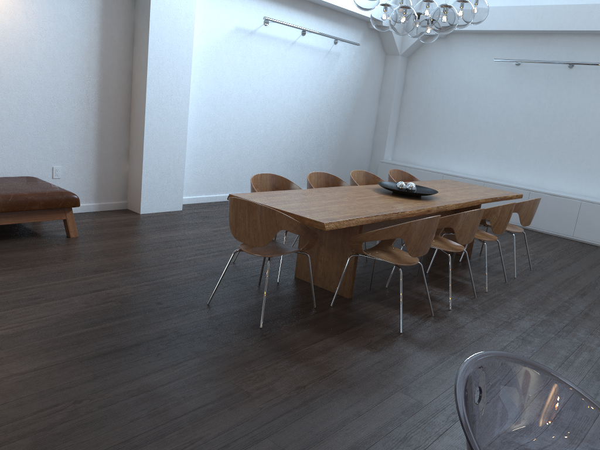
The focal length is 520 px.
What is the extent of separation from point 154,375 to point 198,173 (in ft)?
15.0

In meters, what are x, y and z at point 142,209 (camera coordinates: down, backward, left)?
(-0.18, -6.18, 1.88)

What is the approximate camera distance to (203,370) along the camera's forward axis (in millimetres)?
2890

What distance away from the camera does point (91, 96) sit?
5.70m

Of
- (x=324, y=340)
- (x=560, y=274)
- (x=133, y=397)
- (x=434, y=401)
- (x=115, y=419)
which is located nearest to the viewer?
(x=115, y=419)

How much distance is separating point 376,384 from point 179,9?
190 inches

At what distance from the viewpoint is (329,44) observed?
8410 millimetres

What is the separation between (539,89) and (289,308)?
6.46m

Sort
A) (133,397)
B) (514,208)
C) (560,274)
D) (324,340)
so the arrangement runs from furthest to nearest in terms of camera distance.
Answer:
(560,274), (514,208), (324,340), (133,397)

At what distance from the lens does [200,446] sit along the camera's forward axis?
7.45ft

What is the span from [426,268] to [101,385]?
3611mm

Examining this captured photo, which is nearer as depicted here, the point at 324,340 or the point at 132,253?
the point at 324,340

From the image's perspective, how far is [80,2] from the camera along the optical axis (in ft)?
17.6

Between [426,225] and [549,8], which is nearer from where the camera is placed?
[426,225]

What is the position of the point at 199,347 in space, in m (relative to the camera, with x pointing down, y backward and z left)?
(0.74, -3.15, 0.61)

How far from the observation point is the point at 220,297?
3943 millimetres

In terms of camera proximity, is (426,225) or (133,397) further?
(426,225)

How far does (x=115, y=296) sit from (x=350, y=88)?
255 inches

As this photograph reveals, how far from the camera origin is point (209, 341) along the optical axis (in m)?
3.24

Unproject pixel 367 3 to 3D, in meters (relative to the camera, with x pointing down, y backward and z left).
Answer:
(-1.85, -4.35, -0.56)

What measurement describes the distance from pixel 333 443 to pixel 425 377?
37.1 inches

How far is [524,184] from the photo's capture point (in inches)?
336

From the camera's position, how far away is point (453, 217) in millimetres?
4179
